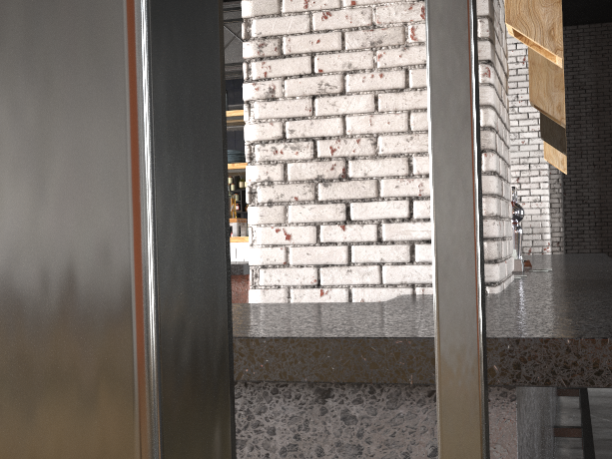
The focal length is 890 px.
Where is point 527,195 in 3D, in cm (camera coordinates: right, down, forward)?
(239, -37, 953)

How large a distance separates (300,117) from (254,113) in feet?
0.52

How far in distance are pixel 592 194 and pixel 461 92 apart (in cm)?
1607

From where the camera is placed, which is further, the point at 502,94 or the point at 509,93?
the point at 509,93

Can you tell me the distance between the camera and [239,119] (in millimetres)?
10058

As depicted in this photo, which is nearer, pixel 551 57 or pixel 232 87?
pixel 551 57

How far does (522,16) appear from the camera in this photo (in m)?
2.06

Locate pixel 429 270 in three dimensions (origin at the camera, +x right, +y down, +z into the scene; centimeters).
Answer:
(39, 13, 277)

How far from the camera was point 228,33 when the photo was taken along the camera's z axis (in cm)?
1248

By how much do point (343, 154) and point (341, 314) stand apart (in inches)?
33.5

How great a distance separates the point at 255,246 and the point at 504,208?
881mm

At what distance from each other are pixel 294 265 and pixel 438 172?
7.22 feet

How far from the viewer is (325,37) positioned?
2.86 metres

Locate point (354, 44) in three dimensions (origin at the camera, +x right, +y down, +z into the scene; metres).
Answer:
(0.16, -0.59, 2.84)

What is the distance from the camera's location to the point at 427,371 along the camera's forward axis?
5.26 feet

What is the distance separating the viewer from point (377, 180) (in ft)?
9.27

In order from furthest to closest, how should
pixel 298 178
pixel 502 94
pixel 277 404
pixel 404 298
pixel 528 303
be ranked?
pixel 502 94 → pixel 298 178 → pixel 404 298 → pixel 528 303 → pixel 277 404

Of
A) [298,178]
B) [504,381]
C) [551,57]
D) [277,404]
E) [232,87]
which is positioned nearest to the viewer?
[504,381]

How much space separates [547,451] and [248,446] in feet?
6.45

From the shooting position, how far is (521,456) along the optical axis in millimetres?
1774

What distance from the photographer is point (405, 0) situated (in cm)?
280

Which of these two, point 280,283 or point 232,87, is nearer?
point 280,283

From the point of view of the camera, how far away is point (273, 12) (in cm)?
292
